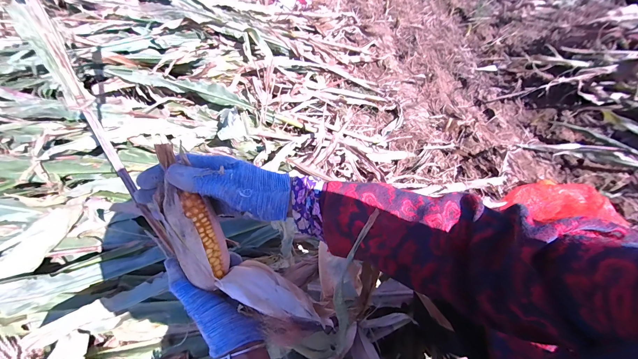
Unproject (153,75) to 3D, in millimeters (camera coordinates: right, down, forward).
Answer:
(-680, -426, 1101)

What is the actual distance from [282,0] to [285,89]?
94.0 cm

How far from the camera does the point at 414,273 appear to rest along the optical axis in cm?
27.7

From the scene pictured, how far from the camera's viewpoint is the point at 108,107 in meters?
1.01

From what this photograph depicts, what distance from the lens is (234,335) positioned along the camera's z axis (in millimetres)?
305

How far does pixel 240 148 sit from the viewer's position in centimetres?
96.2

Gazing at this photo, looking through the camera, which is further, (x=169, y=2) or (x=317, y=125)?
(x=169, y=2)

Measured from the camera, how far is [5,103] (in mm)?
1033

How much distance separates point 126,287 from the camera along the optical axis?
0.69 meters

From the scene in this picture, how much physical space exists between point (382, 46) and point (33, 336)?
1.79 metres

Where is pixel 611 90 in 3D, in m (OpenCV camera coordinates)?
(1.358, -0.413, 1.249)

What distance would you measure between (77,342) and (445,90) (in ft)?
5.39

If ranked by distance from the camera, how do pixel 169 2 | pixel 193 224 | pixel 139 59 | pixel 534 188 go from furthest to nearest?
1. pixel 169 2
2. pixel 139 59
3. pixel 534 188
4. pixel 193 224

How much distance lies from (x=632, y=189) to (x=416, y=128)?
832 millimetres

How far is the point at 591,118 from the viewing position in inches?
49.52

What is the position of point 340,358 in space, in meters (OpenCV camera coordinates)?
(0.043, 0.366, 0.549)

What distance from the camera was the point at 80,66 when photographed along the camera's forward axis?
3.829 feet

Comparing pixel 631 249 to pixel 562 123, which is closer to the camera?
pixel 631 249

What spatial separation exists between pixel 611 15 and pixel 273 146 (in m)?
1.79

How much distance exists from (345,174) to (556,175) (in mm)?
909

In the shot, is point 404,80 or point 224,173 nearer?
point 224,173

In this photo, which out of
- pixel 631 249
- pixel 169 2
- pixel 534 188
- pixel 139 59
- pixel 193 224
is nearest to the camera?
pixel 631 249

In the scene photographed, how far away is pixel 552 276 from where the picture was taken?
196 millimetres
